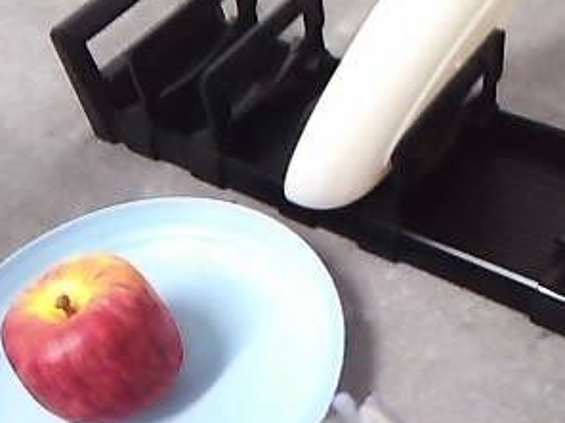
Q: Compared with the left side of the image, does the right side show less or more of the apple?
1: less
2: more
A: 1
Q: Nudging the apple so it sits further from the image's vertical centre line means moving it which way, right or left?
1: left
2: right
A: 1
